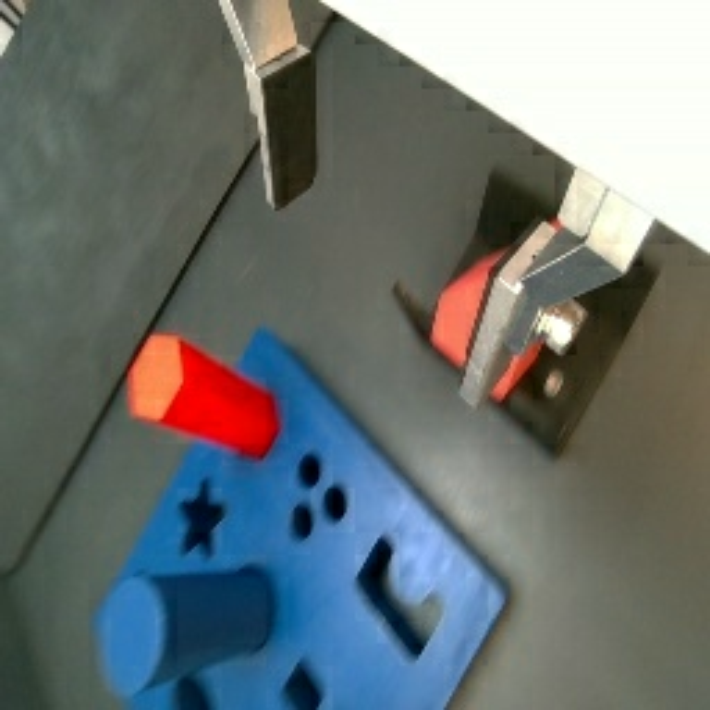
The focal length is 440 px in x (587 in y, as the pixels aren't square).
Of the blue board at (x=378, y=605) and the thick blue cylinder at (x=151, y=630), the camera is closer to the thick blue cylinder.
The tall red peg at (x=173, y=384) sits 9.4 inches from the camera.
Along its longest axis, the thick blue cylinder at (x=151, y=630) measures 4.0 inches.
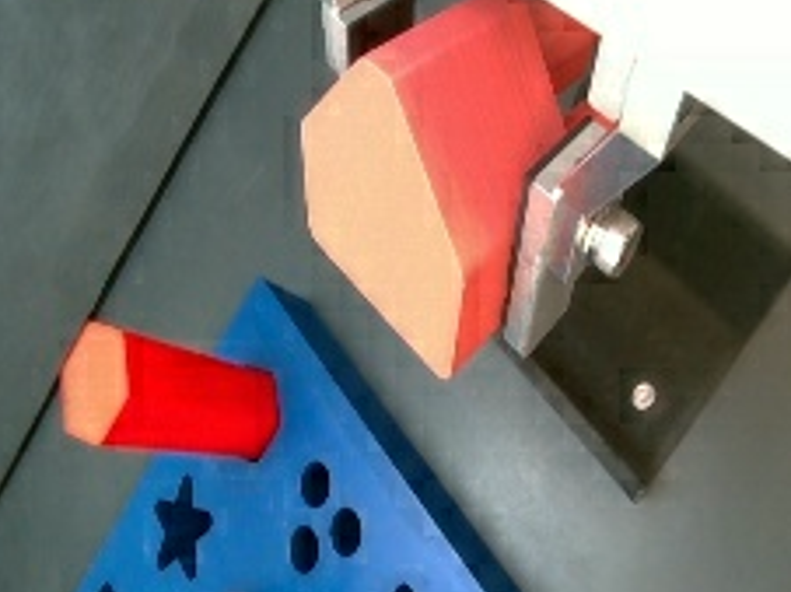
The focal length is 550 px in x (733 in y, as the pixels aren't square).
The tall red peg at (x=120, y=387) sits 8.7 inches from the camera.
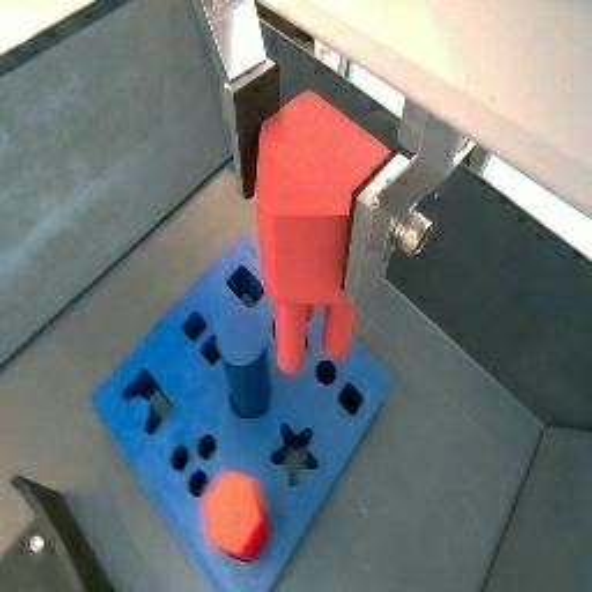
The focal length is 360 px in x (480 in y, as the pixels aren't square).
The thick blue cylinder at (x=241, y=338) sits 11.5 inches from the camera.
